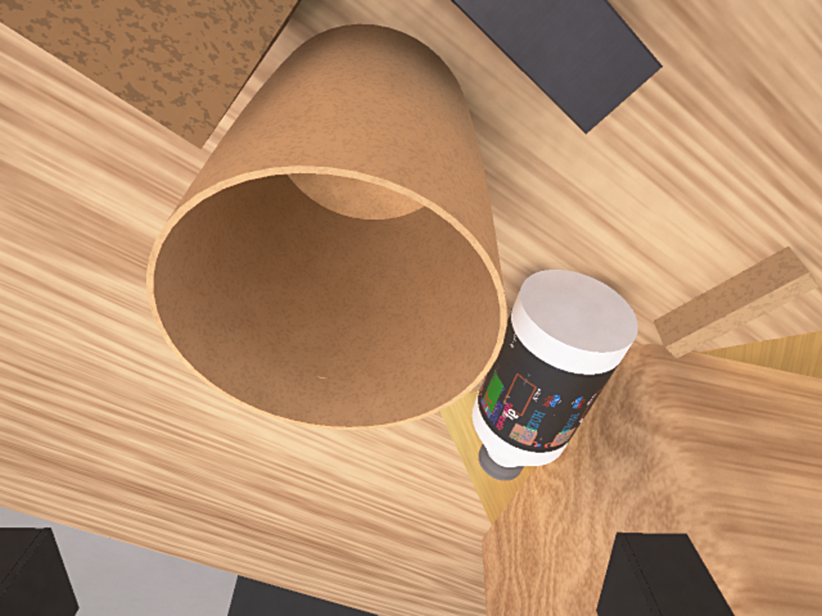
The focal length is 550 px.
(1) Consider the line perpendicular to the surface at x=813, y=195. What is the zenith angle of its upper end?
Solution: 0 deg.
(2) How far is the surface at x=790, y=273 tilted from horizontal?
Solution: 89 deg.
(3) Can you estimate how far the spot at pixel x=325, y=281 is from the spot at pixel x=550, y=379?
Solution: 0.117 m.
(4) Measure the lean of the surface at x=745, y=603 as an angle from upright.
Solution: 0 deg.
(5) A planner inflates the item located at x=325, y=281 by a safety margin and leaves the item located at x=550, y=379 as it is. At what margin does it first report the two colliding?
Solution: 0.054 m.
